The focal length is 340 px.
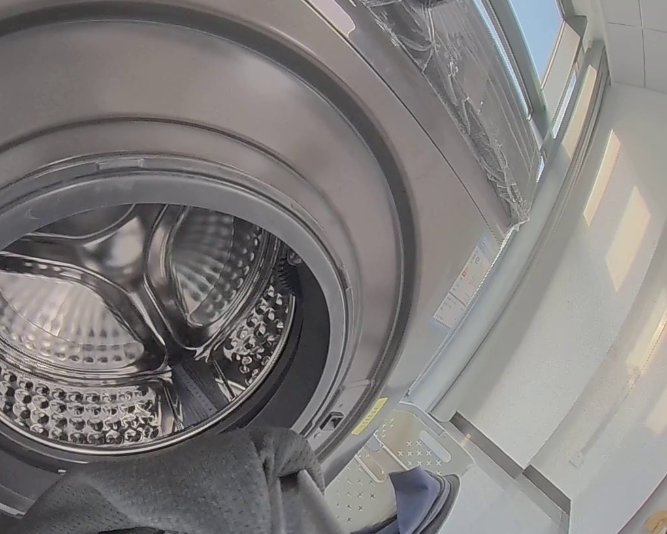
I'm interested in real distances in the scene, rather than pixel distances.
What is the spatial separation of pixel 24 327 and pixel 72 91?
0.42 metres

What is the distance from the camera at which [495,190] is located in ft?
1.05

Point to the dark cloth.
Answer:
(146, 514)

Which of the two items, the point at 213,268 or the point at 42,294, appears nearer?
the point at 42,294

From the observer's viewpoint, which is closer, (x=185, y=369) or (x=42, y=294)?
(x=42, y=294)

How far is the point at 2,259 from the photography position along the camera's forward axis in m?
0.30

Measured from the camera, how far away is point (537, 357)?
79.49 inches

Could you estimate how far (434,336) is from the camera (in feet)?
1.24

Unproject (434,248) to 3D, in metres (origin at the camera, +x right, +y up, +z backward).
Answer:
(0.088, 0.016, -0.297)

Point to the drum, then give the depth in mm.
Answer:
[117,330], 440 mm

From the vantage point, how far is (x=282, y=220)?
7.58 inches

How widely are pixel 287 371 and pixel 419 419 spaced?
0.77m

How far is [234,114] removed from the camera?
157 millimetres

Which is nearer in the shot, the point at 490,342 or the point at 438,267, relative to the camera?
the point at 438,267

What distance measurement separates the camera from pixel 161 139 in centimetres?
13.8

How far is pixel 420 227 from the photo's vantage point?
0.27 meters

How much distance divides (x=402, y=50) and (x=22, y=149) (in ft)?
0.69

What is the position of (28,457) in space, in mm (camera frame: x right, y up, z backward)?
(-255, -172, -192)

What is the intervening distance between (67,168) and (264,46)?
110 millimetres
